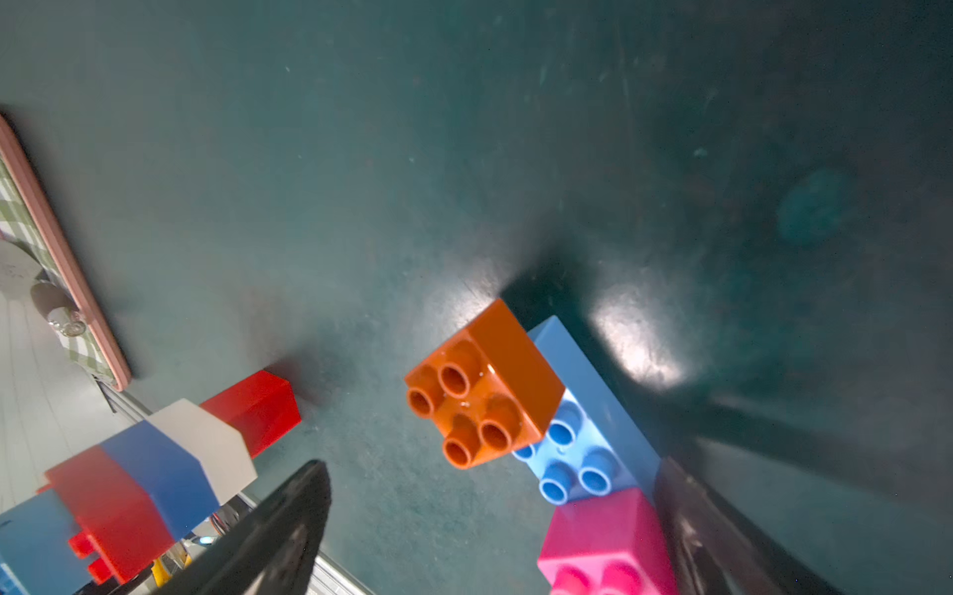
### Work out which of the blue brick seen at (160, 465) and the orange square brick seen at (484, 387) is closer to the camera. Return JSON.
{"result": "orange square brick"}

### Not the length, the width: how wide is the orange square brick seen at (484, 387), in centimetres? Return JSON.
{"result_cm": 3.5}

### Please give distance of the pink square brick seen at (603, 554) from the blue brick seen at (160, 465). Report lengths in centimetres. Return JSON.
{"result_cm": 20.6}

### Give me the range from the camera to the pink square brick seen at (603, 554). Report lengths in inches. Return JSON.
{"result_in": 3.4}

